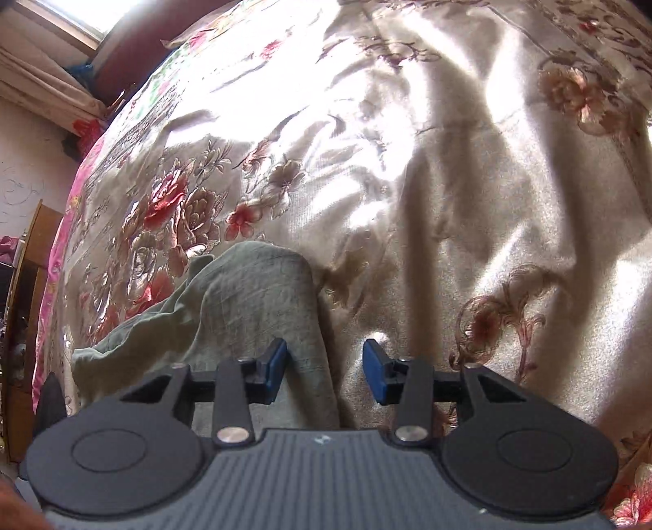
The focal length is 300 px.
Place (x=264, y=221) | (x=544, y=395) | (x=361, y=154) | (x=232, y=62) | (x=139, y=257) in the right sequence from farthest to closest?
(x=232, y=62) → (x=139, y=257) → (x=264, y=221) → (x=361, y=154) → (x=544, y=395)

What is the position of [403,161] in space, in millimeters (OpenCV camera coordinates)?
(55, -76, 193)

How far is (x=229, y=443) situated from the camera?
0.173 feet

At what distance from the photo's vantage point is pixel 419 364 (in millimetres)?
91

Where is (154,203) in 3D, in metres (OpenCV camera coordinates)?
(-0.242, -0.100, 0.383)

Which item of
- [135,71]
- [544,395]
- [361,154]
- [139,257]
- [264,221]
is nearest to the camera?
[544,395]

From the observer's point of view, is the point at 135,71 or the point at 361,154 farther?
the point at 135,71

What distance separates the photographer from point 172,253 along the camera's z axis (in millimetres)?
319

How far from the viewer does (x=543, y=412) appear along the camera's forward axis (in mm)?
54

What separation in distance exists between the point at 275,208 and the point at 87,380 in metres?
0.312

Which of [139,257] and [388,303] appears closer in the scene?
[388,303]

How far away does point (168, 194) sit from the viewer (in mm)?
371

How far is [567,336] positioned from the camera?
115 millimetres

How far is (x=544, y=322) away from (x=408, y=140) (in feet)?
0.499

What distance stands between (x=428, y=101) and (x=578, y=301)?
0.190 meters

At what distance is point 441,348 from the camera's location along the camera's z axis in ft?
0.499

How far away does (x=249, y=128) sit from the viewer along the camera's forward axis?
327mm

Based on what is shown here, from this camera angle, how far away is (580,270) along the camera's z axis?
12.2 cm

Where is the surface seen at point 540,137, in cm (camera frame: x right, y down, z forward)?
(14.3, -8.9, 14.7)

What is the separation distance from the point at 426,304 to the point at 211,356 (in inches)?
5.46

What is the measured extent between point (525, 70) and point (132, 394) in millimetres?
305

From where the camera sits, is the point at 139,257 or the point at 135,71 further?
the point at 135,71

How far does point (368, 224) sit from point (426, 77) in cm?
16.7
